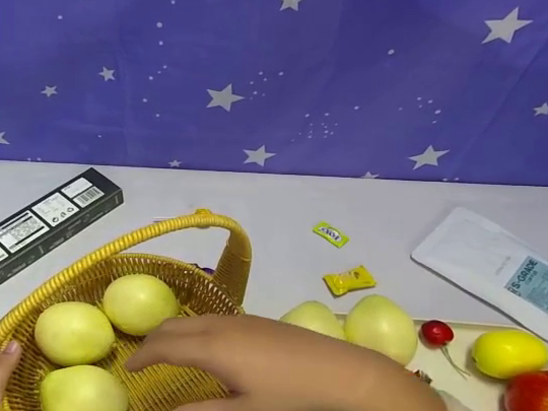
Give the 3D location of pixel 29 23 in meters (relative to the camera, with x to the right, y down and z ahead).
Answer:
(-0.268, -0.225, 0.497)

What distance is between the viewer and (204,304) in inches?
21.12

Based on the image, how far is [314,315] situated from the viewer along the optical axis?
526mm

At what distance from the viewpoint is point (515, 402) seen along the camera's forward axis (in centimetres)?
52.3

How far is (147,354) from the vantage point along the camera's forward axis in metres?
0.32

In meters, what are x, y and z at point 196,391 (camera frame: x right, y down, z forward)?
(-0.081, 0.219, 0.489)

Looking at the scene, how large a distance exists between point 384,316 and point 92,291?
321mm

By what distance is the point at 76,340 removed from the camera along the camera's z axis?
446 mm

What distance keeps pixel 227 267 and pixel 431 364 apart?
284 mm

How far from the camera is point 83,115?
623mm

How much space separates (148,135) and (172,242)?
0.17 metres

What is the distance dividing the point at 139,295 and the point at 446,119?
18.85 inches

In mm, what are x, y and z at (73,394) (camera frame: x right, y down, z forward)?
(-179, 190, 395)

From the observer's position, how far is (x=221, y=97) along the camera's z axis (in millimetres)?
605

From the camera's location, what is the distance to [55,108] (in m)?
0.61

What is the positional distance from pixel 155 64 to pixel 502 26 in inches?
15.32

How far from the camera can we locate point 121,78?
58.9 centimetres
